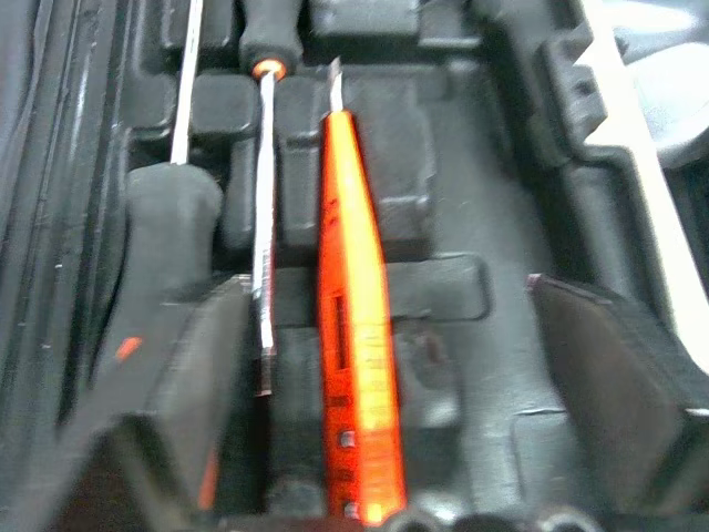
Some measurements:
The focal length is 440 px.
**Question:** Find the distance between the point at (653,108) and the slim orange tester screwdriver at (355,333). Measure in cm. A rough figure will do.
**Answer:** approximately 13 cm

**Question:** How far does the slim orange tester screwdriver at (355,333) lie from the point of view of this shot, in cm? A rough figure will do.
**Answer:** approximately 9 cm

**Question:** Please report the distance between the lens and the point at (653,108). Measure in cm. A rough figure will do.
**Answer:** approximately 15 cm

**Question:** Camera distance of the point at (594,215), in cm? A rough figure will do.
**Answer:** approximately 12 cm

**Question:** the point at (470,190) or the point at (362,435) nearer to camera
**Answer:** the point at (362,435)

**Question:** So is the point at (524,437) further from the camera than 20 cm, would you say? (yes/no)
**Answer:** no

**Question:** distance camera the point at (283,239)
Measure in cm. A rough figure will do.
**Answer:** approximately 11 cm

